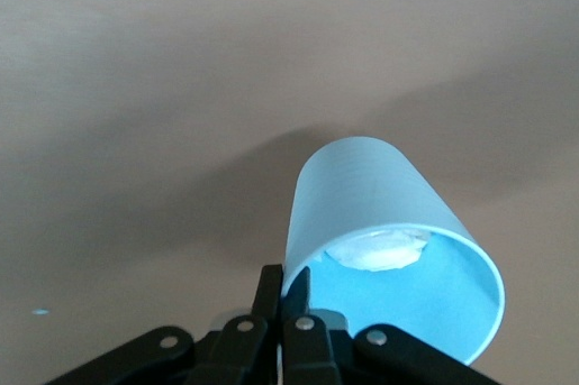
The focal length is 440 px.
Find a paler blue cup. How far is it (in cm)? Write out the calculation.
Position in the image: (365, 210)
Opposite edges: (291, 218), (498, 271)
Size in the image = sqrt((498 - 291)^2 + (271 - 218)^2) = 214 px
Actual size ≈ 7.5 cm
Distance from the camera = focal length * actual size / size in the image = 440 * 7.5 / 214 = 15.4 cm
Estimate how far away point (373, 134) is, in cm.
25.5
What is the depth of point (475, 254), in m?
0.159
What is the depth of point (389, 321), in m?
0.177
